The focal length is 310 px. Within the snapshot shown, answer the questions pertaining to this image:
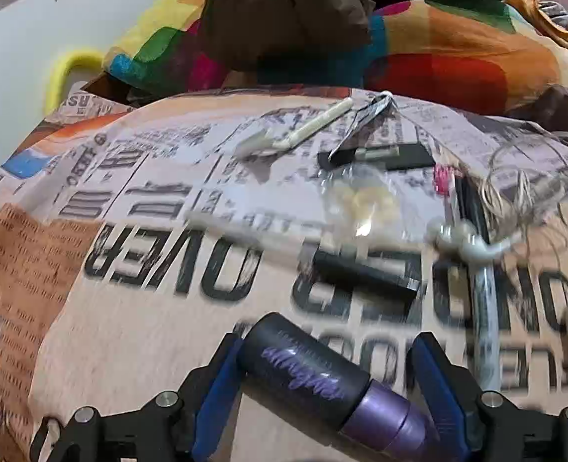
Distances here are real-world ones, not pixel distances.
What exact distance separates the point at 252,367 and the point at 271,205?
96mm

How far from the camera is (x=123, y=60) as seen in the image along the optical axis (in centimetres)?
47.8

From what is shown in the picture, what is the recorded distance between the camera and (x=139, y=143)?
255mm

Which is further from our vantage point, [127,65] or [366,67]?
[127,65]

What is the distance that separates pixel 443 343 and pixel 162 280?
13.9cm

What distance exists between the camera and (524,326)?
0.345ft

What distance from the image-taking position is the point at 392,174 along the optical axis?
17.7cm

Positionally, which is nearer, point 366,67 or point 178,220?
point 178,220

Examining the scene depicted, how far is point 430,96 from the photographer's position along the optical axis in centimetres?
30.4

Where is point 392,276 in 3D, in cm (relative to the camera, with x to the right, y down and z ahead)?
(4.6, 1.9, 12.5)

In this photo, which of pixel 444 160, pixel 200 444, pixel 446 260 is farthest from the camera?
pixel 444 160

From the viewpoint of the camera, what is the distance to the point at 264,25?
251mm

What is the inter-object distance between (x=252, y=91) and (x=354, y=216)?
0.197 m

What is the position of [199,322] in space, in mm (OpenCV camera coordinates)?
(-40, 41, 132)

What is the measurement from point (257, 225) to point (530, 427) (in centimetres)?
15.0

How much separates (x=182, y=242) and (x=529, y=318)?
18.7cm

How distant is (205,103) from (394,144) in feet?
0.637

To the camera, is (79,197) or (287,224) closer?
(287,224)

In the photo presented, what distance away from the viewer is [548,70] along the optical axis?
0.760ft

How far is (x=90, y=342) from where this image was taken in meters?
0.131

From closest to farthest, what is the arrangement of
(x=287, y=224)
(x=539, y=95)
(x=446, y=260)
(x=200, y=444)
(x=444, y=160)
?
(x=200, y=444) → (x=446, y=260) → (x=287, y=224) → (x=444, y=160) → (x=539, y=95)

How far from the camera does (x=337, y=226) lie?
156 mm

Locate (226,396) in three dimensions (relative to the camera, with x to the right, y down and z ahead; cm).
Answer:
(-2.1, 5.4, 9.0)
